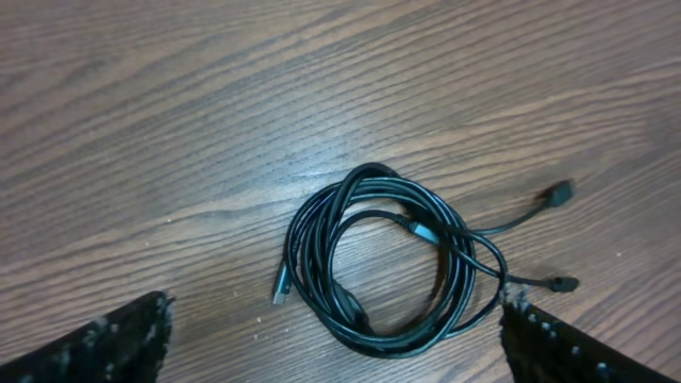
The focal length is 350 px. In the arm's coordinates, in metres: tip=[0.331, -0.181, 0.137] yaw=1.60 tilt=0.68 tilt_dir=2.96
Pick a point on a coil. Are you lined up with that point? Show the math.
Coil: at (379, 265)
Spot straight below the gripper: (305, 285)
Error right in the picture: about 0.052 m
Error up in the picture: about 0.013 m
Picture right, in the arm's axes = (cos(yaw), sin(yaw)) = (cos(1.60), sin(1.60)) = (-0.029, 1.000)
Picture up, in the arm's axes = (-sin(yaw), cos(yaw)) = (-1.000, -0.029)
Move = error right * picture right + error up * picture up = 0.052 * (-0.029, 1.000) + 0.013 * (-1.000, -0.029) = (-0.015, 0.052) m
Target = tip + move = (0.331, -0.181) + (-0.015, 0.052) = (0.316, -0.129) m
Distance to move = sqrt((-0.015)^2 + 0.052^2) = 0.054 m
Lined up (within 0.02 m)? 0.054 >= 0.02, so no
